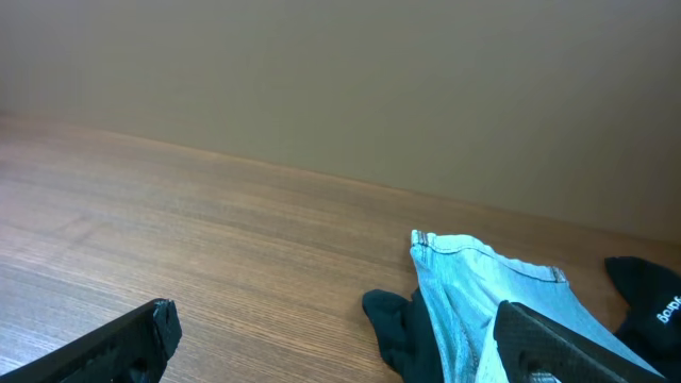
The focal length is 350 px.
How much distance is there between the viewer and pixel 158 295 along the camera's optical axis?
0.338 m

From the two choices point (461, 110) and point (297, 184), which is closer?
point (461, 110)

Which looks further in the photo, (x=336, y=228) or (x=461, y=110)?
(x=461, y=110)

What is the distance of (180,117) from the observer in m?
0.671

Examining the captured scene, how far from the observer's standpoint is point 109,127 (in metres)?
0.721

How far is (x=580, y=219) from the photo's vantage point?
0.583m

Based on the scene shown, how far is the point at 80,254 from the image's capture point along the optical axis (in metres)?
0.377

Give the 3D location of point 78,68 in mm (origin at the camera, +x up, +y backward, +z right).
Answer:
(240, -676, -512)

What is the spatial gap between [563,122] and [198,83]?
61.8 centimetres

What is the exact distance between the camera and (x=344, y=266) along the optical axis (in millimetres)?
415

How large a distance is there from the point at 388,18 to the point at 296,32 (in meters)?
0.149

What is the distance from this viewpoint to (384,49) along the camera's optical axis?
0.536 meters

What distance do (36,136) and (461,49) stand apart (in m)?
0.784

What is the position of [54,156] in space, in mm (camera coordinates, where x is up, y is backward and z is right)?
(57, -590, -488)

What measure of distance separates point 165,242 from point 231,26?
37.4 centimetres

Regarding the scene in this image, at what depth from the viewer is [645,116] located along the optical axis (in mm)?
497

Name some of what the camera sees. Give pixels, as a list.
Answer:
- jeans (479, 287)

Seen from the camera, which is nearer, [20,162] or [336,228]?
[336,228]
